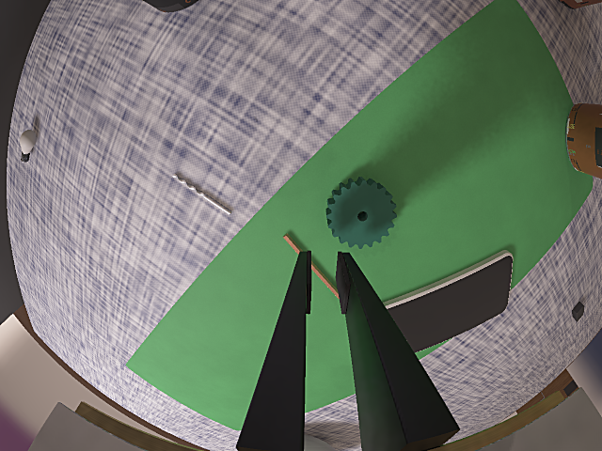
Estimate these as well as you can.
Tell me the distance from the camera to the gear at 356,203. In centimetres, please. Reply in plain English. The camera is 13.9 centimeters from the gear at 356,203.
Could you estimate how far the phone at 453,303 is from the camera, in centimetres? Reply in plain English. The depth is 16.9 centimeters.
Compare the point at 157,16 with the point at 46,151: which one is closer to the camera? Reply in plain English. The closer one is the point at 157,16.
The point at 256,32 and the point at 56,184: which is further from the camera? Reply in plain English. The point at 56,184.
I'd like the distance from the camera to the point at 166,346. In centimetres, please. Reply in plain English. That's 22.3 centimeters.
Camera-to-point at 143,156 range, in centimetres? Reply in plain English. Around 14.7 centimeters.
